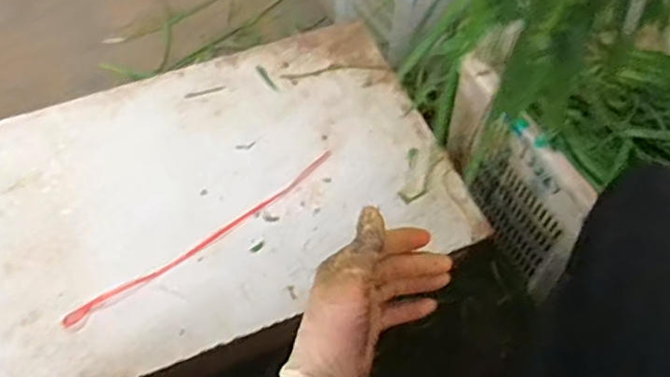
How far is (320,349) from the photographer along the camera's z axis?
0.429 m

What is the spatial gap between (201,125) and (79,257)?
225 millimetres

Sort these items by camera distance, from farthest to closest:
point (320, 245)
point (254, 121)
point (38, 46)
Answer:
point (38, 46) > point (254, 121) > point (320, 245)

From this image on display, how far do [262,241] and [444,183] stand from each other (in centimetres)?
24.1

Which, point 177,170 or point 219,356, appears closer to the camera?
point 219,356

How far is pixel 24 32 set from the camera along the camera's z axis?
51.00 inches

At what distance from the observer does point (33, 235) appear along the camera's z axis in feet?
2.335

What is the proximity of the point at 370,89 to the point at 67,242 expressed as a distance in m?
0.441

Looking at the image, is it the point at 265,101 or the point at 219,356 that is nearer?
the point at 219,356

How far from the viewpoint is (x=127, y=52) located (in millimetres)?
1267

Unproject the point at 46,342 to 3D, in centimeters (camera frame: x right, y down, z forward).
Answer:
(-30.8, 16.4, 64.5)

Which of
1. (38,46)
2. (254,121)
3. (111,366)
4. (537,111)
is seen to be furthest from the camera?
(38,46)

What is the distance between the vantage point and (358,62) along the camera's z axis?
2.909 ft

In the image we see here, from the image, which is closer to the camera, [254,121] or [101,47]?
[254,121]

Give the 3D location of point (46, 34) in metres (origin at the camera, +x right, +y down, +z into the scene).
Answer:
(-0.619, -0.329, 1.285)

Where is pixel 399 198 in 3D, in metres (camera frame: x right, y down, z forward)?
(0.081, 0.013, 0.761)

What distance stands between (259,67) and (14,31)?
29.85 inches

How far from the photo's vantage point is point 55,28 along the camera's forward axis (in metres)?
1.297

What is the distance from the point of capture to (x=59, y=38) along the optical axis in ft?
4.196

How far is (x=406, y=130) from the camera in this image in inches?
32.03

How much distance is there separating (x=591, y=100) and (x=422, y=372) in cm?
50.8

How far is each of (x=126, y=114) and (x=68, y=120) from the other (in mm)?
75

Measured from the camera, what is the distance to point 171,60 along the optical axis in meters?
1.285
